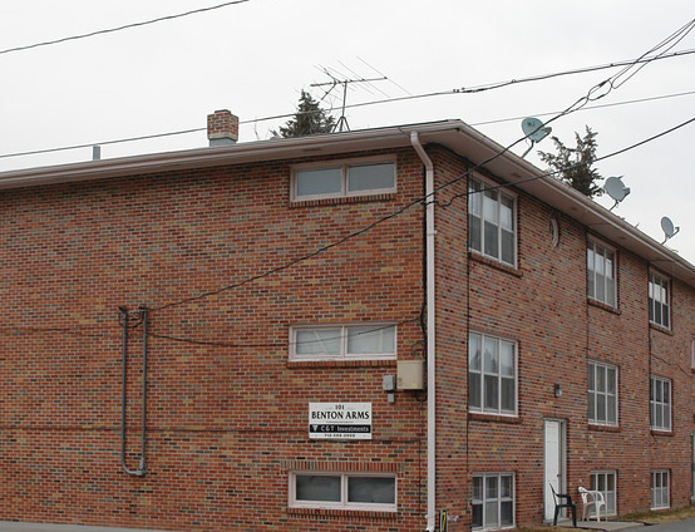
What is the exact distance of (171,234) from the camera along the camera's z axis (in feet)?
66.6

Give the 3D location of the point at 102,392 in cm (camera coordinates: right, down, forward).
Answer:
(-442, 227, 2043)

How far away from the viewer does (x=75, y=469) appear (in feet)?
67.2

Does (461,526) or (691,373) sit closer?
(461,526)

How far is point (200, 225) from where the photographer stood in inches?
791

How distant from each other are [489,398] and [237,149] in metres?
6.21

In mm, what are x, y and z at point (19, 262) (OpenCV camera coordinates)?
(-6243, -59, 21679)

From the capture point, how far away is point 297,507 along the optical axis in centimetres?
1864

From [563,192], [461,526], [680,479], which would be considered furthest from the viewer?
[680,479]

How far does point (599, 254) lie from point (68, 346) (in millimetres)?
12371

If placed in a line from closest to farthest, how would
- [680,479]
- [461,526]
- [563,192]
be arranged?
[461,526]
[563,192]
[680,479]

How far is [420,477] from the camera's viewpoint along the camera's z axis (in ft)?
58.6

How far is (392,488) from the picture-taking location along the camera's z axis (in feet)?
59.7

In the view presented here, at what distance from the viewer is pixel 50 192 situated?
21.6m

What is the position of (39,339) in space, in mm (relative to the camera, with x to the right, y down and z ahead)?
(-5763, 1372, 21253)

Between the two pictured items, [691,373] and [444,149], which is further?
[691,373]

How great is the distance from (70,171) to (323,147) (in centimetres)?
500

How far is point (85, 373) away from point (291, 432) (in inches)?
170

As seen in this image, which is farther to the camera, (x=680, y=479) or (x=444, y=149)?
(x=680, y=479)

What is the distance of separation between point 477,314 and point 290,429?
3.82 meters

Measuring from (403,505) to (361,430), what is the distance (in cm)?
137

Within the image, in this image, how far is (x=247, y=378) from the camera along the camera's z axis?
63.5 feet

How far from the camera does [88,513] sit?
20268 mm
